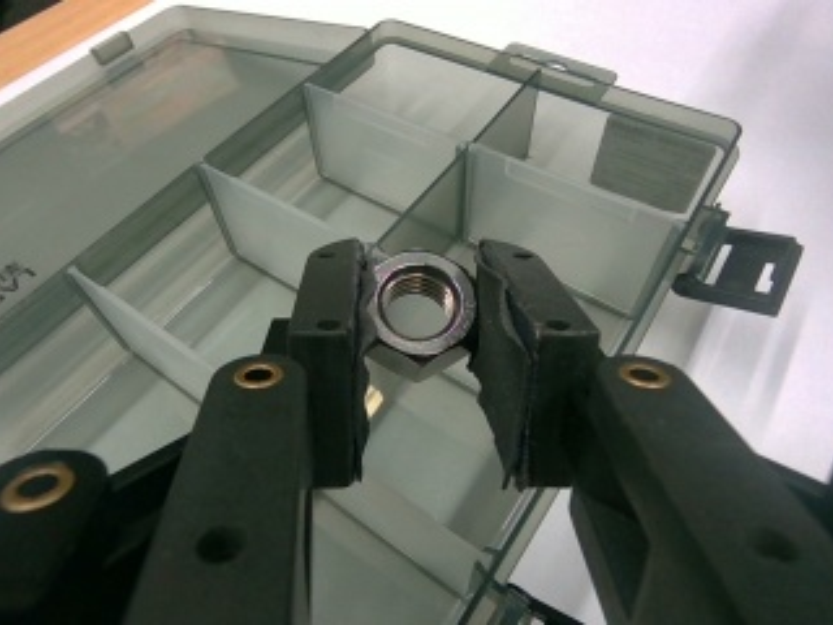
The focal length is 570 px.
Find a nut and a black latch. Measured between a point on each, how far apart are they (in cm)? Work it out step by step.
Nut: pixel (415, 274), depth ≈ 10.6 cm
Black latch: pixel (740, 279), depth ≈ 15.1 cm
Gap in the image plane ≈ 9.0 cm
Depth gap = 15.1 - 10.6 = 4.5 cm
Straight-line distance = √(gap in the image plane² + depth gap²) = √(9.0² + 4.5²) = 10.1 cm
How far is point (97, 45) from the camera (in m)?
0.279
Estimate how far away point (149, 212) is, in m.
0.163
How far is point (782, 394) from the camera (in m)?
0.159
